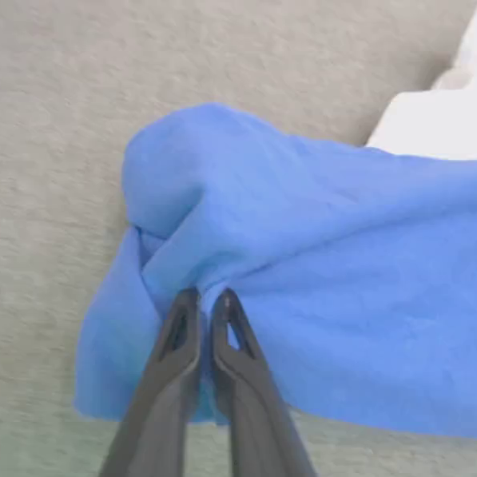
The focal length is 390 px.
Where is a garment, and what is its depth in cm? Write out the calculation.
Pixel: (428, 336)
Edge pixels: (387, 427), (402, 156)
Apparent size = √((402 − 387)² + (427 − 156)²) = 271 px
Real size ≈ 10.6 cm
Depth = focal length × real size ÷ apparent size = 390 × 10.6 ÷ 271 = 15.3 cm
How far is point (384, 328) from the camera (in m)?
0.152
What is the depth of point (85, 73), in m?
0.200
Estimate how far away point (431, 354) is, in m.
0.154
